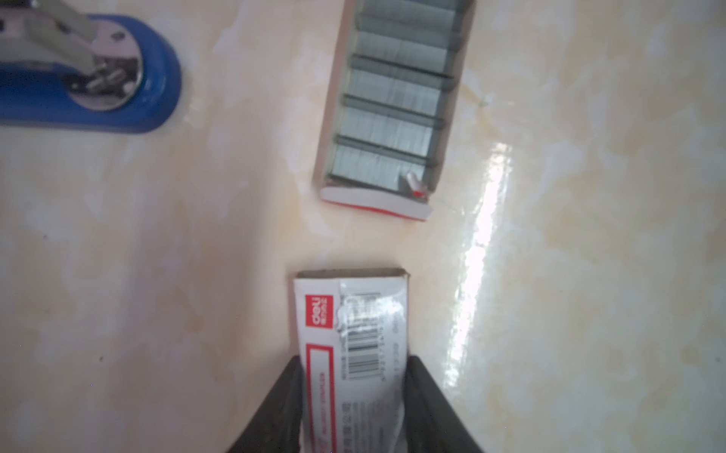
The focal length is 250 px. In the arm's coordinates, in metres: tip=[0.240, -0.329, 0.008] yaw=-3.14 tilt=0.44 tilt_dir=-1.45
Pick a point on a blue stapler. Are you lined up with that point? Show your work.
Blue stapler: pixel (92, 73)
Spot straight below the gripper: (352, 372)
Gap right in the picture ≈ -0.086 m
Gap up in the picture ≈ 0.098 m
Picture right, in the arm's axes = (cos(yaw), sin(yaw)) = (cos(-3.14), sin(-3.14)) = (-1.000, -0.002)
Picture up, in the arm's axes = (-sin(yaw), cos(yaw)) = (0.002, -1.000)
Move = gap right × picture right + gap up × picture up = -0.086 × (-1.000, -0.002) + 0.098 × (0.002, -1.000) = (0.086, -0.098) m
New position = tip + move = (0.240, -0.329) + (0.086, -0.098) = (0.326, -0.427) m
Distance to move = √(0.086² + (-0.098)²) = 0.130 m
Lined up (within 0.02 m)? 0.130 ≥ 0.02, so no
